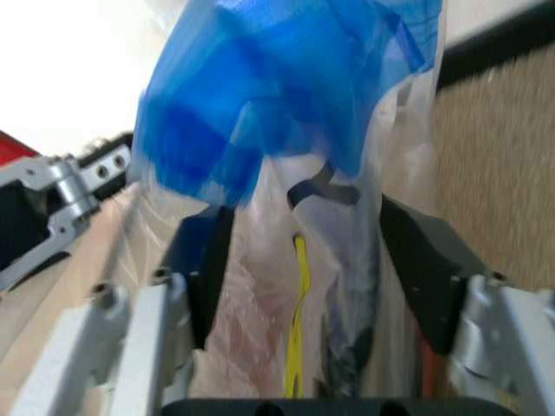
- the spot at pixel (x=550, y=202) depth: 11 inches
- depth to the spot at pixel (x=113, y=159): 7 inches
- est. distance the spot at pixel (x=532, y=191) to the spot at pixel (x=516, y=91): 4 inches
